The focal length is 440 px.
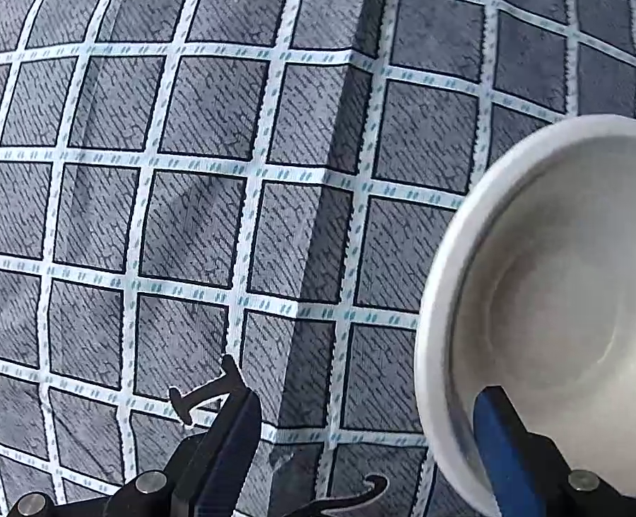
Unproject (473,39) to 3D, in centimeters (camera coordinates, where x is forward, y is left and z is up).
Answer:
(17.6, -6.9, 10.3)

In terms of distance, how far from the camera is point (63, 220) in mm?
183

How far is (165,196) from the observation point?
0.182m

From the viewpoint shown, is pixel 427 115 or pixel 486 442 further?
pixel 427 115

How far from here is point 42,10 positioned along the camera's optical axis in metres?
0.179

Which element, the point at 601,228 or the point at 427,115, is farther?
the point at 427,115

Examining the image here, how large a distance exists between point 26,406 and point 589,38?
1.169 ft

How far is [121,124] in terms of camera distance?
18.1 cm

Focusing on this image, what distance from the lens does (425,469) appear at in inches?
7.37

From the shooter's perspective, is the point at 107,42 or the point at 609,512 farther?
the point at 107,42

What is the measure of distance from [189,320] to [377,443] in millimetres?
101

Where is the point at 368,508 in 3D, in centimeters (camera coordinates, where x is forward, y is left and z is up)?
(18.7, -2.2, -12.2)

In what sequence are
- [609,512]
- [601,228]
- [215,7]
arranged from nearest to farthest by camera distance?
[609,512] → [601,228] → [215,7]

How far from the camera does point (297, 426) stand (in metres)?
0.184

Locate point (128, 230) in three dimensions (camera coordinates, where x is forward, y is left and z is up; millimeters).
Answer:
(183, 85, 13)

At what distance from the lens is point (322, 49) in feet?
0.582

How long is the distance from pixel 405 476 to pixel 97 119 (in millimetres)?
225

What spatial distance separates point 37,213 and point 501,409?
214 millimetres

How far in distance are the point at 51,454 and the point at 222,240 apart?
153mm

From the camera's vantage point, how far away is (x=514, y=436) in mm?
83

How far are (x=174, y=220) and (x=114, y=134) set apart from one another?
5.2cm

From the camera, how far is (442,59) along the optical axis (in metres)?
0.177

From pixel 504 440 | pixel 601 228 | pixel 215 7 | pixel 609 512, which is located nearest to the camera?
pixel 609 512
